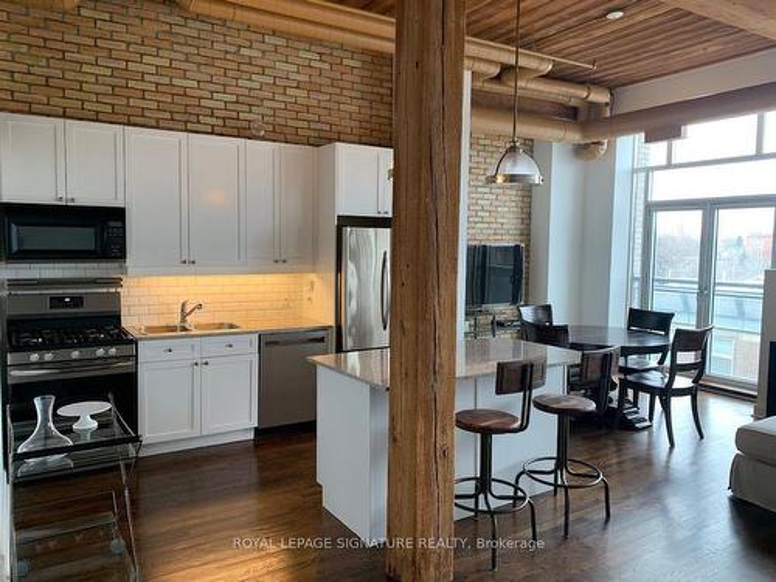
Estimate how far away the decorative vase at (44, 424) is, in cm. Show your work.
Endpoints: (46, 394), (46, 462)
Physical span: about 33.5 cm
Apparent span = 462 - 394 = 68 px
Focal length: about 610 px
Distance from the camera = focal length * physical span / apparent span = 610 * 33.5 / 68 = 300.5 cm
